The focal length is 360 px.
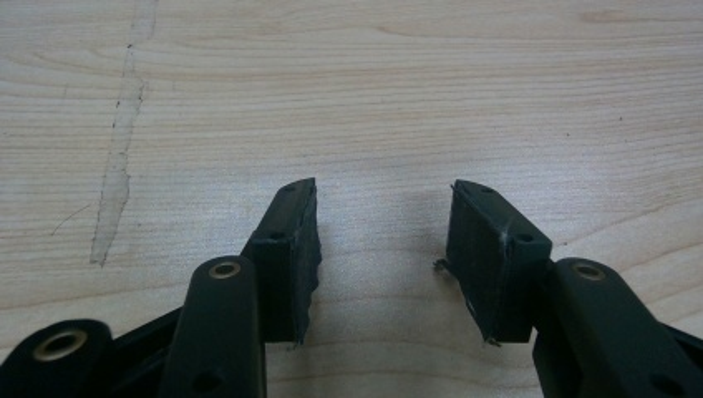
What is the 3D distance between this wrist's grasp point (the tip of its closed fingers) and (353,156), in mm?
27

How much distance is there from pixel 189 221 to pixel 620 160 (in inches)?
5.82

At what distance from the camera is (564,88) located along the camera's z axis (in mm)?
139

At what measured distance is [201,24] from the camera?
15.6 cm

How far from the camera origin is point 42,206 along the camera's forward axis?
0.118 metres

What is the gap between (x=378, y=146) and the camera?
0.127 m

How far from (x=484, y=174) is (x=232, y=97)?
0.319 feet

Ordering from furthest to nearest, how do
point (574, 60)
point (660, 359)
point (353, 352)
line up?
point (574, 60), point (353, 352), point (660, 359)

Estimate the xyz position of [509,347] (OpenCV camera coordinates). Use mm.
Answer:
(43, 41, 98)

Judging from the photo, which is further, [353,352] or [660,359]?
[353,352]

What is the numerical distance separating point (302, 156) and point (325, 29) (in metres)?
0.065

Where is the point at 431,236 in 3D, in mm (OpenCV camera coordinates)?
(25, 12, 113)

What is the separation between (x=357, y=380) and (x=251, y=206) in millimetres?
61

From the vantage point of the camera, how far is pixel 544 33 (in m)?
0.153

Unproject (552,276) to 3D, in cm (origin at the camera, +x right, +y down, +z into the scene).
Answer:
(3.7, 1.4, 6.7)

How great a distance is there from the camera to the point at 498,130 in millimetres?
130

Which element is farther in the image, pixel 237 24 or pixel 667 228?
pixel 237 24

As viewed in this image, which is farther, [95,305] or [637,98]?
[637,98]

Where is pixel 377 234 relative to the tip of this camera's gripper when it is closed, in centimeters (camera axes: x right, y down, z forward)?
(-0.2, 0.4, -0.1)

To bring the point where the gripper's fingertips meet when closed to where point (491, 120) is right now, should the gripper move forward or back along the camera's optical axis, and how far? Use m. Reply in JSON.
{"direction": "forward", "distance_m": 0.019}

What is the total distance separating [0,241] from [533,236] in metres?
0.151

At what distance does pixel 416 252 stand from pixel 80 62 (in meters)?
0.154

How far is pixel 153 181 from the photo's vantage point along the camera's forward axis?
12.2 cm

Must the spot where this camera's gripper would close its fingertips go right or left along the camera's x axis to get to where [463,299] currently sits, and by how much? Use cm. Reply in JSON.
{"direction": "right", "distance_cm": 2.3}

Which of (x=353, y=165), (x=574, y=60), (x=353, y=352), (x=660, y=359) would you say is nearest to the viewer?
(x=660, y=359)

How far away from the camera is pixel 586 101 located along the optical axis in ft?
0.447

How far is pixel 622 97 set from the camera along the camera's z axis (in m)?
0.138
